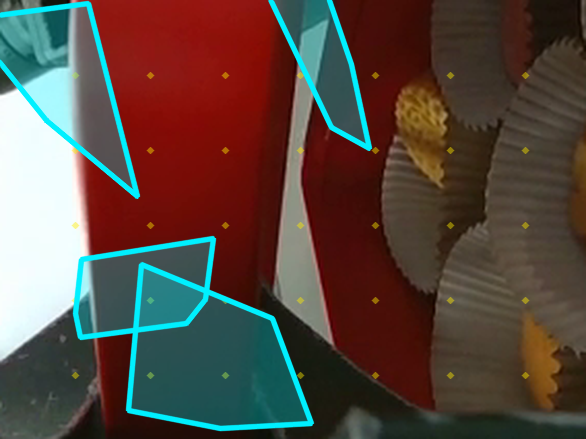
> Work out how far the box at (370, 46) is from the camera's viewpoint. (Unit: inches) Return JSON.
{"estimate_in": 12.1}
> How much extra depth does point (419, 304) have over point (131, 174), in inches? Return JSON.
{"estimate_in": 9.3}
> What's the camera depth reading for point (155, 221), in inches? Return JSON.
{"estimate_in": 2.4}
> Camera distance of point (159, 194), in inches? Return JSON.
{"estimate_in": 2.4}
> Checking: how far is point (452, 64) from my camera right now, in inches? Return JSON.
{"estimate_in": 11.1}
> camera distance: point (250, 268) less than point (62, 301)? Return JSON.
{"estimate": true}
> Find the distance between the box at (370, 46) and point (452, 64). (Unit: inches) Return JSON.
{"estimate_in": 1.5}
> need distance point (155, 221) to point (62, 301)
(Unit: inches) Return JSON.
{"estimate_in": 36.5}
